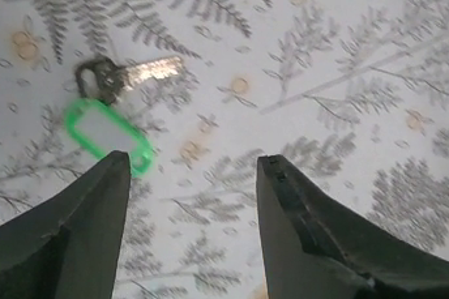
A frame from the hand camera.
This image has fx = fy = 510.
- Still short of the green plastic tag at (97, 127) after the jaws advance 40mm straight ahead?
- yes
- Could you work out how far sideways the hand has to go to line up with the green plastic tag at (97, 127)?
- left 47mm
